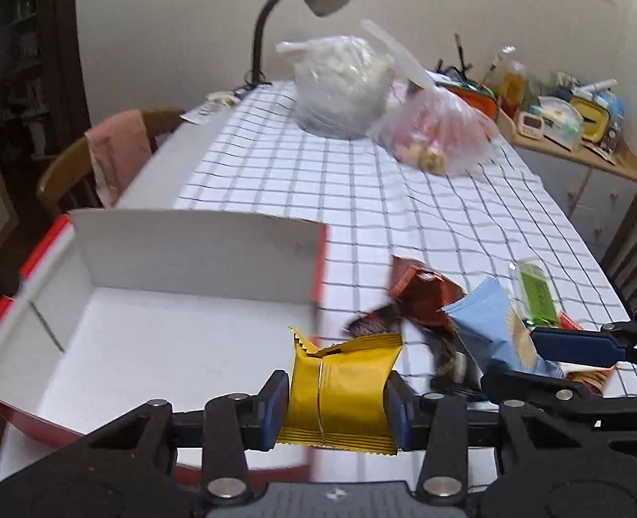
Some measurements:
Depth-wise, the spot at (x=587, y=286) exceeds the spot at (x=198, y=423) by 359 millimeters.
